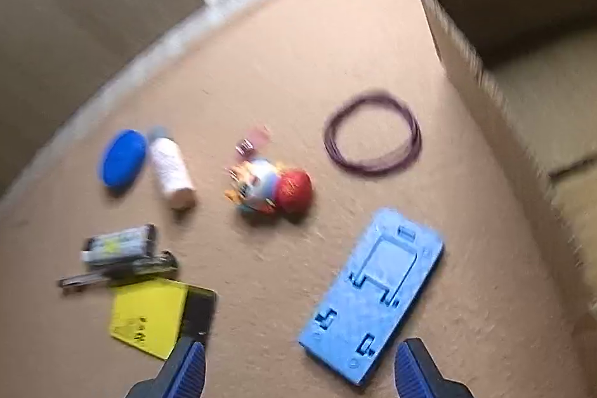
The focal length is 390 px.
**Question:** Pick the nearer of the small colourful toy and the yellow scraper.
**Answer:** the small colourful toy

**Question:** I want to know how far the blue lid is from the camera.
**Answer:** 28.4 cm

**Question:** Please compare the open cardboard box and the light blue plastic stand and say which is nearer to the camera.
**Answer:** the open cardboard box

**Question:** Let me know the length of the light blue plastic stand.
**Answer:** 7.7 cm

